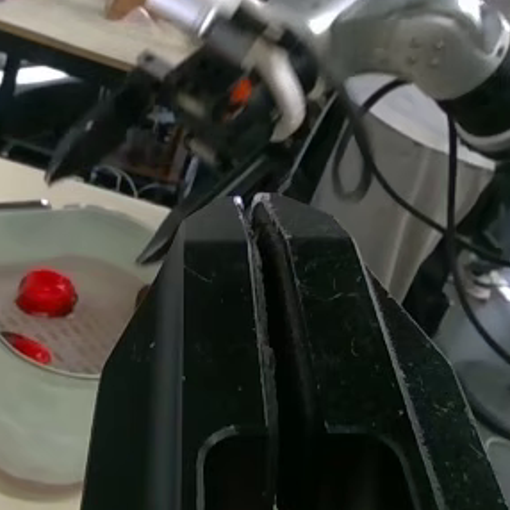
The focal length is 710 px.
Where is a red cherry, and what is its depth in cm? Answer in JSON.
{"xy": [47, 295], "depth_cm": 40.7}
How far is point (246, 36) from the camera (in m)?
0.326
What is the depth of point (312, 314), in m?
0.065
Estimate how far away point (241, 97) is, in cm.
32.8
